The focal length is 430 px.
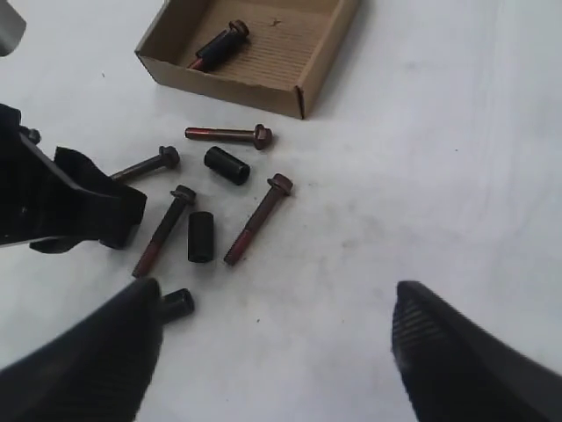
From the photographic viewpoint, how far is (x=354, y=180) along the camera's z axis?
0.314 m

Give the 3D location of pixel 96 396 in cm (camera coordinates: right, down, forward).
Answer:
(-3.4, 3.7, 7.9)

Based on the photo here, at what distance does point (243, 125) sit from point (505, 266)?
215 millimetres

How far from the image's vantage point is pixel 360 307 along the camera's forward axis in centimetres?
27.4

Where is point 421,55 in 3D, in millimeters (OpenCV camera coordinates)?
(113, -110, 354)

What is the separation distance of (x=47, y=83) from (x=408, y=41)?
0.334 meters

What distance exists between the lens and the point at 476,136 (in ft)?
1.027

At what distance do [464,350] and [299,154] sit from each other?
10.10 inches

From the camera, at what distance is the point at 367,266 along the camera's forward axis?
0.285 metres

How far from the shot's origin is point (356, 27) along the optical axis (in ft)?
1.243

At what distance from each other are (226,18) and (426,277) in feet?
0.964

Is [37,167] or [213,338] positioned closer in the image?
[37,167]

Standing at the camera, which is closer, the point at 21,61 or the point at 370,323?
the point at 370,323

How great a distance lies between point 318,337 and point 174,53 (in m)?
0.274

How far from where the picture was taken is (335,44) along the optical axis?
351 millimetres

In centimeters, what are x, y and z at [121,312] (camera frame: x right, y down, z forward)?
(-3.5, 2.6, 9.4)

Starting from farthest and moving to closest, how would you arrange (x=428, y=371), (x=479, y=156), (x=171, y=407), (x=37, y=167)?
(x=479, y=156) > (x=171, y=407) > (x=37, y=167) > (x=428, y=371)

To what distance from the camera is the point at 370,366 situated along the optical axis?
10.17 inches

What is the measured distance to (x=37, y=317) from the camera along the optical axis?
311 millimetres

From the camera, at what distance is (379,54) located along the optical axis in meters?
0.361

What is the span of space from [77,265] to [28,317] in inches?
1.87

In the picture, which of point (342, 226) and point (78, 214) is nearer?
point (78, 214)

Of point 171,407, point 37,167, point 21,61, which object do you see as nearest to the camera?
point 37,167
